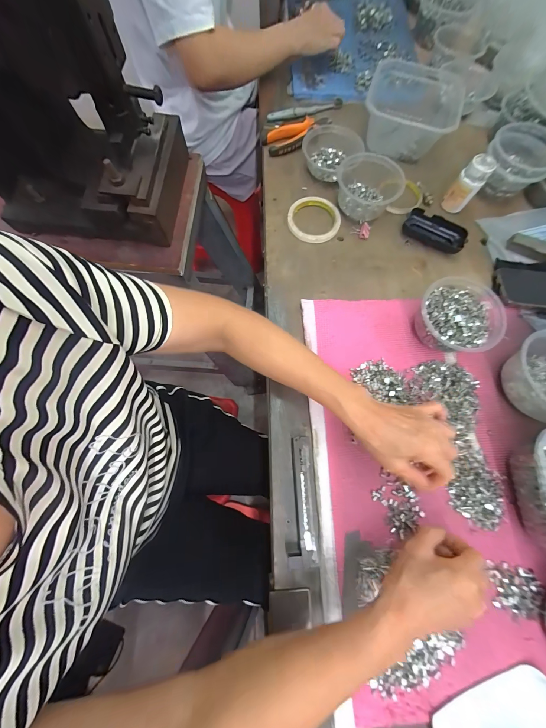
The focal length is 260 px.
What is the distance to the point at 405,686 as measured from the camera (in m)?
0.292

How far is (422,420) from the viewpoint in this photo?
0.295 metres

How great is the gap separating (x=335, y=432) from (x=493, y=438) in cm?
23.2

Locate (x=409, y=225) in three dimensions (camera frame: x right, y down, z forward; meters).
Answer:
(0.252, -0.255, 0.481)

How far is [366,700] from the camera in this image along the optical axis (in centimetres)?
28.9

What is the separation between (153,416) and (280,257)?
33.8 centimetres

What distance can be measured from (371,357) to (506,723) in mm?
447

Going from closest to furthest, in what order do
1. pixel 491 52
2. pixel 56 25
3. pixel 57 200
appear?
pixel 56 25
pixel 57 200
pixel 491 52

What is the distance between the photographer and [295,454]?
35.3cm

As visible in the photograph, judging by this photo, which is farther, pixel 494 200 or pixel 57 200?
pixel 494 200

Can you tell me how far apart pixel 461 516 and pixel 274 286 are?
0.434 m

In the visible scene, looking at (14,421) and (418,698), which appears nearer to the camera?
(14,421)

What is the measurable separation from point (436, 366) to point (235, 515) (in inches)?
18.22

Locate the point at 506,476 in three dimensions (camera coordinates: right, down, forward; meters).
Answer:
(0.324, 0.157, 0.363)

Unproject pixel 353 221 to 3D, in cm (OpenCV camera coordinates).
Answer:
(14.9, -26.4, 48.4)

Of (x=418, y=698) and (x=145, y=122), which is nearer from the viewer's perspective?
(x=418, y=698)

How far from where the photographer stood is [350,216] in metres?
0.483

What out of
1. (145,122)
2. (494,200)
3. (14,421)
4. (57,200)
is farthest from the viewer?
(494,200)

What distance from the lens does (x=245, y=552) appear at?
48.6 centimetres

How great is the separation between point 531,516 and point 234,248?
88.6cm

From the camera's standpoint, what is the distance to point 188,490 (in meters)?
0.536

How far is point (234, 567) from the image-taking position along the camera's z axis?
1.541ft

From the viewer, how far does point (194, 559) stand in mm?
472
